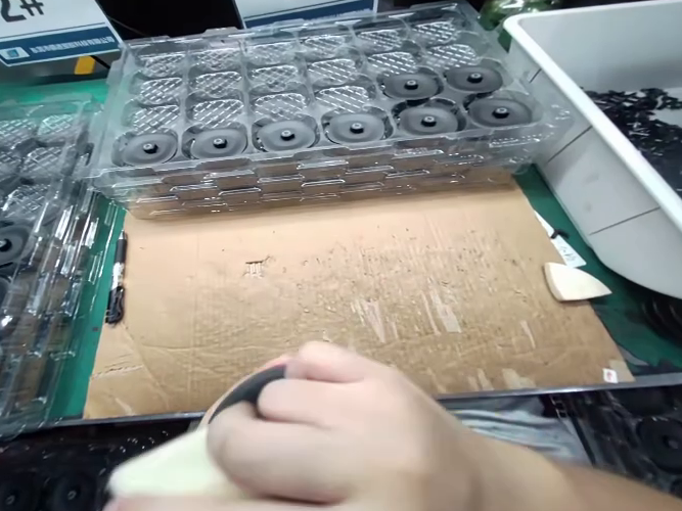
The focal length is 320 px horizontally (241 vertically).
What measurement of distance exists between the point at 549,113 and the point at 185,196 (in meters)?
0.40

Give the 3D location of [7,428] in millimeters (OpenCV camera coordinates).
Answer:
(-262, 179, 240)

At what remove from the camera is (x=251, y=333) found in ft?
1.10

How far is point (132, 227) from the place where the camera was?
36.8 centimetres

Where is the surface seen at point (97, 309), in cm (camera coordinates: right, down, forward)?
(-27.5, 8.1, 33.6)

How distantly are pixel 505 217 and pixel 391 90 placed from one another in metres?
0.24

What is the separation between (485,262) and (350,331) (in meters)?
0.18

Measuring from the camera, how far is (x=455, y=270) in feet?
1.22

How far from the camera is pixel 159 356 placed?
32.1 cm

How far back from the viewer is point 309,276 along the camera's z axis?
358 mm

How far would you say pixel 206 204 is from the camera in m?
0.36

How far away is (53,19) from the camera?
340 mm

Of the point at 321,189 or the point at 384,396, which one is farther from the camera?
the point at 321,189

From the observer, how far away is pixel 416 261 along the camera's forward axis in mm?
372

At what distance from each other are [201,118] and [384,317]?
0.36 meters

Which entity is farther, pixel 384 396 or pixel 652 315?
pixel 652 315

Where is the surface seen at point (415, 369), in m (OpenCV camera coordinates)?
(0.067, 0.138, 0.339)

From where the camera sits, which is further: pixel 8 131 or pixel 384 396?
pixel 8 131

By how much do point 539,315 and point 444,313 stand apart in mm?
91

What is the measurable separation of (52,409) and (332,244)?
33.9cm

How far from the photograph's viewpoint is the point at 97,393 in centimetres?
30.4
